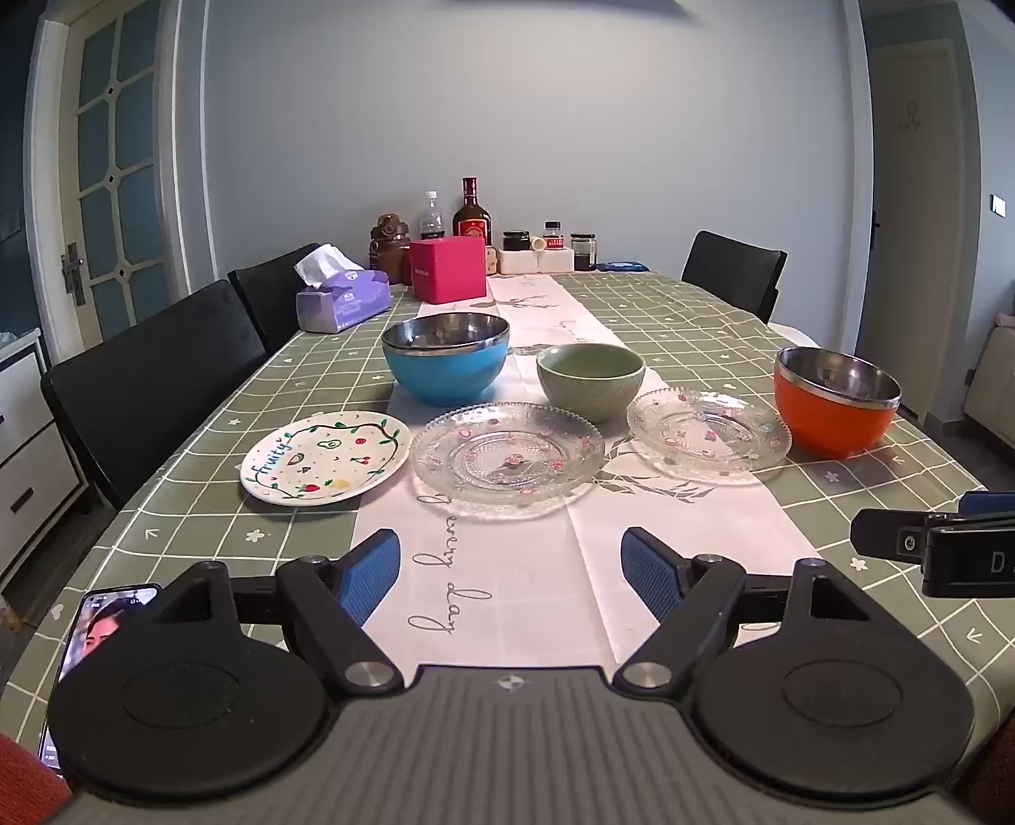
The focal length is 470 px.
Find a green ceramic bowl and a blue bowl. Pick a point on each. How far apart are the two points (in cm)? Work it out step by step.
Green ceramic bowl: at (594, 382), depth ≈ 38.5 cm
Blue bowl: at (445, 356), depth ≈ 41.8 cm
Difference across the image ≈ 12.9 cm
Depth difference = 41.8 − 38.5 = 3.3 cm
Straight-line distance = √(difference across the image² + depth difference²) = √(12.9² + 3.3²) = 13.3 cm
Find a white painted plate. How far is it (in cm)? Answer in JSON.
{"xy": [329, 456], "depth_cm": 37.6}
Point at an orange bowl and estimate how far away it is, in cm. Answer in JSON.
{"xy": [837, 402], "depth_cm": 31.0}
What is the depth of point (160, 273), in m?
1.253
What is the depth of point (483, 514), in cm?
31.5
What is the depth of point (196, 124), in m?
0.952
